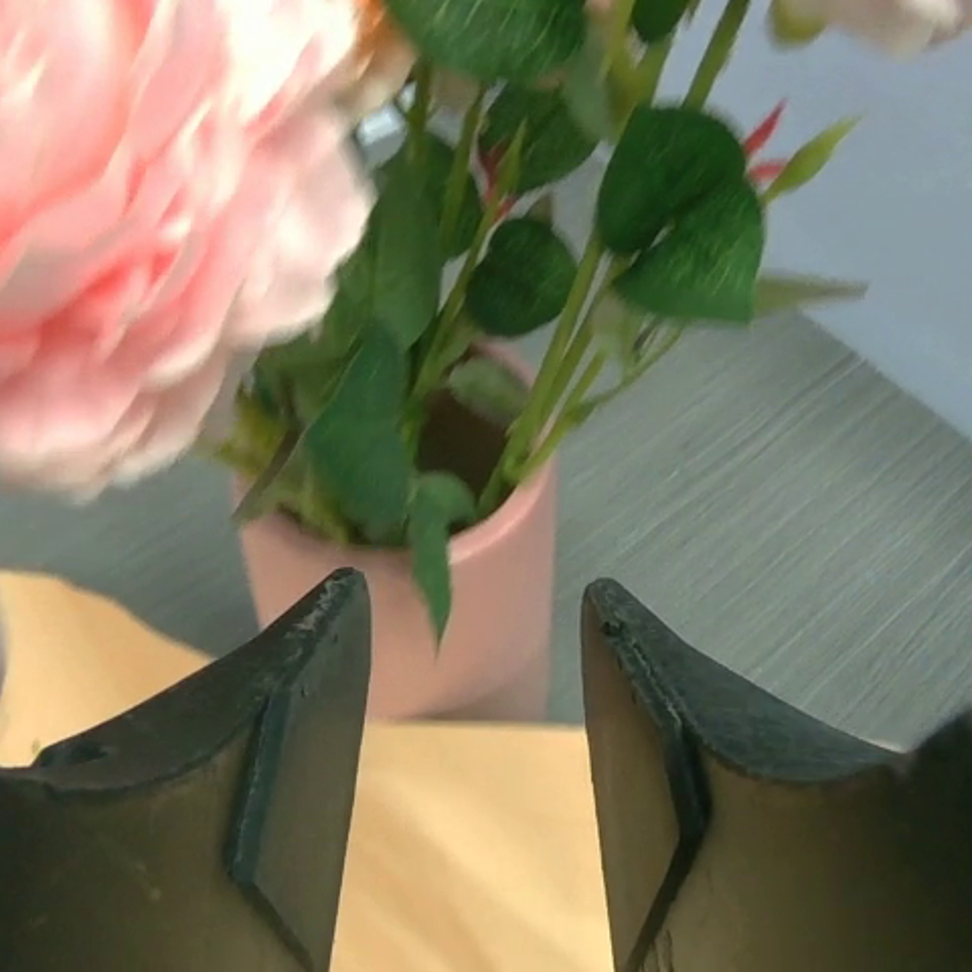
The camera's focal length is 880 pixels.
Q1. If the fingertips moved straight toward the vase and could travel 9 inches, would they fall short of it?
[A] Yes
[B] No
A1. [B] No

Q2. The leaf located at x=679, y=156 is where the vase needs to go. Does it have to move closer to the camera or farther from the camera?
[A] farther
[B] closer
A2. [B] closer

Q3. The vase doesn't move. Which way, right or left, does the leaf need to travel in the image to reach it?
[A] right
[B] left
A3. [B] left

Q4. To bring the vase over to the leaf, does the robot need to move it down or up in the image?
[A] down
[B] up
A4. [B] up

